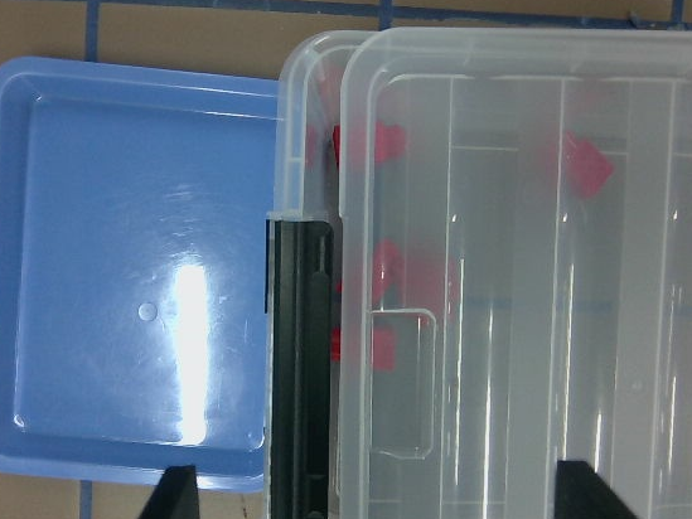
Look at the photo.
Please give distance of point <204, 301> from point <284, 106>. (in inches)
about 8.9 inches
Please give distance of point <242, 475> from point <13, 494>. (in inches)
about 8.0 inches
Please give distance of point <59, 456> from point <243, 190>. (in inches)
about 10.5 inches
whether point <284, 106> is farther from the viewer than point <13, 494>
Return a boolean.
false
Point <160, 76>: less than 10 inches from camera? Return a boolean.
false
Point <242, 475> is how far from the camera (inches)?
about 18.8 inches
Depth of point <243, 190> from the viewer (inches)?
about 19.1 inches
